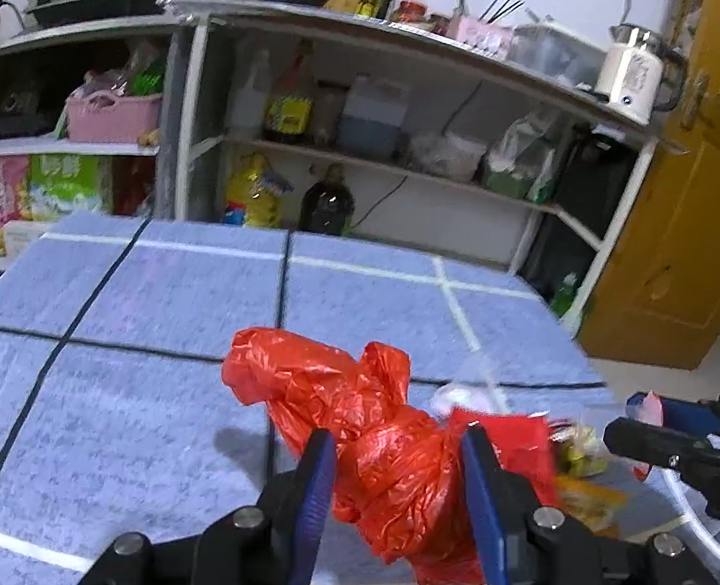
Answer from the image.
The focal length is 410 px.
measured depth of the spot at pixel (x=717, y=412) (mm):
153
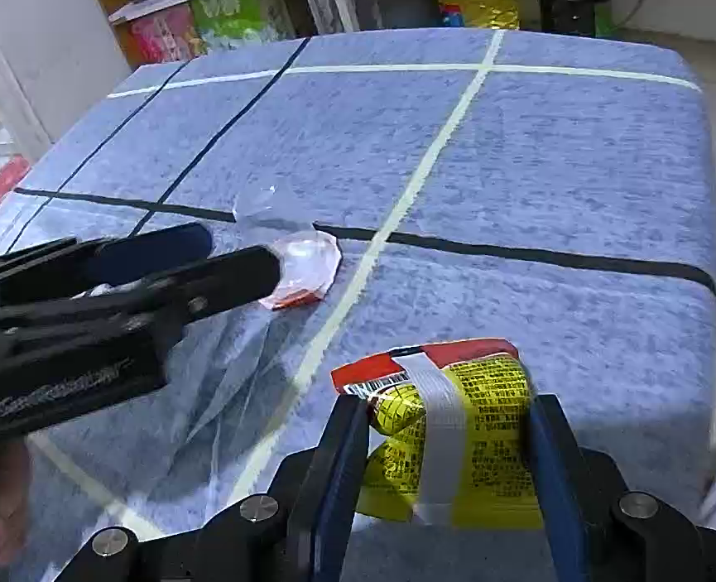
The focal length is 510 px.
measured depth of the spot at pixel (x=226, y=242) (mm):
257
